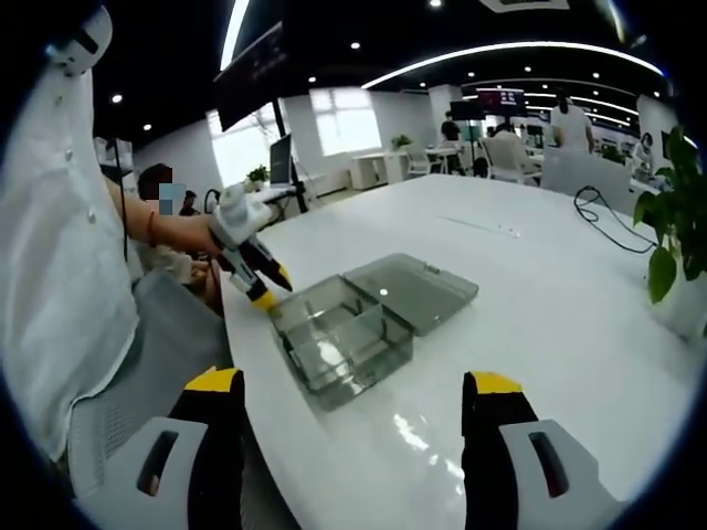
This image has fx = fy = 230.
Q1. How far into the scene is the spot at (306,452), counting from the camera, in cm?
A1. 16.1 centimeters from the camera.

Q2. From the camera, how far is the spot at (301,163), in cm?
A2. Maybe 450.3 centimeters.

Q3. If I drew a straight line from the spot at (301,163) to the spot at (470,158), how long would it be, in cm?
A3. 333.5 centimeters

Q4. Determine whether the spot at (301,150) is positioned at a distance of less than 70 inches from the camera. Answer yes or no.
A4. No.

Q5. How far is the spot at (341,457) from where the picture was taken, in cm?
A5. 15.3 centimeters from the camera.

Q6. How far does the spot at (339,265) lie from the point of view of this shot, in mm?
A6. About 459 millimeters from the camera.

